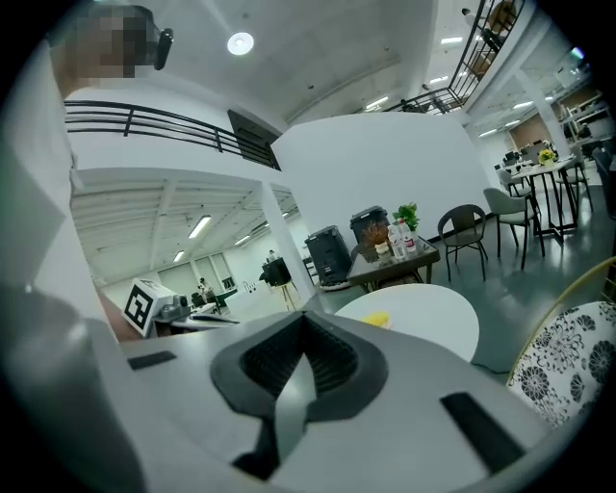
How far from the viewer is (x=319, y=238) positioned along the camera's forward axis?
100.07 inches

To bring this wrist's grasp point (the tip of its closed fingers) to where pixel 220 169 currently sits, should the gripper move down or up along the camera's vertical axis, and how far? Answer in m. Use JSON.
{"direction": "up", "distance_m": 1.198}

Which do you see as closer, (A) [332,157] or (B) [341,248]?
(B) [341,248]

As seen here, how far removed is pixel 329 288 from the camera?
2.56m

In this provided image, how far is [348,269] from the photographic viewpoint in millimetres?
2468

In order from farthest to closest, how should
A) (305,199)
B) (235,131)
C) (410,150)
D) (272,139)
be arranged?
(272,139), (235,131), (305,199), (410,150)

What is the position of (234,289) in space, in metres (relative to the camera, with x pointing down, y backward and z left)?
(2.062, -6.008, 3.284)

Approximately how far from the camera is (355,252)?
6.023 feet

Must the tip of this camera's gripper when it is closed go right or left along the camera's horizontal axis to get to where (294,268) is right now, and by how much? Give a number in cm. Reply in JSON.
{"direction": "left", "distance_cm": 25.0}

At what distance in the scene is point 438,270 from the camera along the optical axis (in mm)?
1535

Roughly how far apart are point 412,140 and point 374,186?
49.14 inches

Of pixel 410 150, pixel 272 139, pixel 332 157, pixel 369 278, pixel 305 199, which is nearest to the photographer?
pixel 369 278

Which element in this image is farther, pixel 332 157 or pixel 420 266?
pixel 332 157

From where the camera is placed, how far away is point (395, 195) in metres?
2.53

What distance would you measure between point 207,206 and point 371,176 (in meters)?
3.68

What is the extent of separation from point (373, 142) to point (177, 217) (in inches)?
177.81

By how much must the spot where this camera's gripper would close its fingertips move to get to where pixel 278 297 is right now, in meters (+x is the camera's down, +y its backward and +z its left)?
(1.577, -4.141, 0.869)

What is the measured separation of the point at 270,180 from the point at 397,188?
2.67 m

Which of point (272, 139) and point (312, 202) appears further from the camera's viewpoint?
point (272, 139)

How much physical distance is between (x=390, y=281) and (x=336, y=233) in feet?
4.52

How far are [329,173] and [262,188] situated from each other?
1511 millimetres

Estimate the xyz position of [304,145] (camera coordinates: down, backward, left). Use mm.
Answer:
(-2420, -3220, 69)

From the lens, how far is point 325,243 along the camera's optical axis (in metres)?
2.49

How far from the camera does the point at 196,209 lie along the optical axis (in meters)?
2.83

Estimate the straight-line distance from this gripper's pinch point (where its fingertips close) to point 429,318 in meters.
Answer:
0.47

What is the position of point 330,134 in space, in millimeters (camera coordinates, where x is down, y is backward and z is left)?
(-2505, -2868, -532)

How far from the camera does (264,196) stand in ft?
9.14
